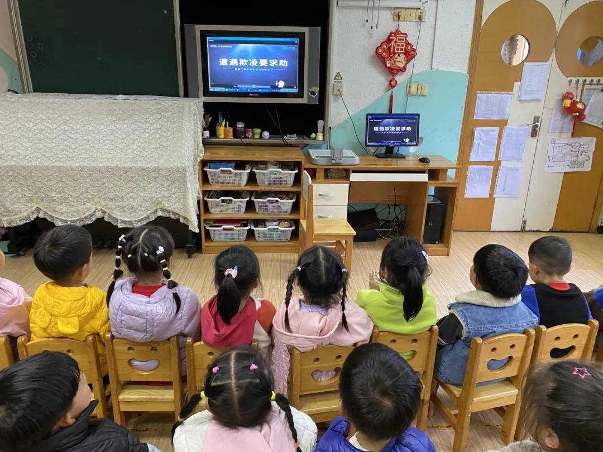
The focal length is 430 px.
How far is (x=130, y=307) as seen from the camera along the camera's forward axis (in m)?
1.45

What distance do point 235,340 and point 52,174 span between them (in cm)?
225

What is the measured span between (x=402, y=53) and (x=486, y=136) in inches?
42.1

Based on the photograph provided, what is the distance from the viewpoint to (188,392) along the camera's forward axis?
1.54 meters

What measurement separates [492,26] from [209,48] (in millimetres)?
2330

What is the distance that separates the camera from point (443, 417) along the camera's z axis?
6.24 ft

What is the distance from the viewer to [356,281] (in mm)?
3125

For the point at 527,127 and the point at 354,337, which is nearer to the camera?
the point at 354,337

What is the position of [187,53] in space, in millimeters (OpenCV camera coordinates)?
(-881, -1335, 3371)

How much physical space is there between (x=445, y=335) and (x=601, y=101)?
11.0ft

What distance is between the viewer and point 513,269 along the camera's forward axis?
1.53 meters

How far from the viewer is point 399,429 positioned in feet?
3.18

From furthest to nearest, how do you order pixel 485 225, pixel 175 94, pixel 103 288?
pixel 485 225 → pixel 175 94 → pixel 103 288

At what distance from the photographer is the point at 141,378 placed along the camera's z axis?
155 centimetres

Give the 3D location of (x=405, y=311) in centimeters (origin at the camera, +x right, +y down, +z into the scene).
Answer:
(37, 30, 153)

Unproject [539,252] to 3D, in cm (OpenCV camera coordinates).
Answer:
(98, 11, 179)

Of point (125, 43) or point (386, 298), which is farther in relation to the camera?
point (125, 43)

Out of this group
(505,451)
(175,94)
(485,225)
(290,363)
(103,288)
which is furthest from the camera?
(485,225)

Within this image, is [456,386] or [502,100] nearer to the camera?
[456,386]

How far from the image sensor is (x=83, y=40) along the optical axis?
3.41m

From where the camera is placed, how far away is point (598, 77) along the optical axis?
3783 mm

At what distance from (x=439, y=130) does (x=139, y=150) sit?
2.52 metres

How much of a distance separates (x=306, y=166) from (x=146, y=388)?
7.03 ft
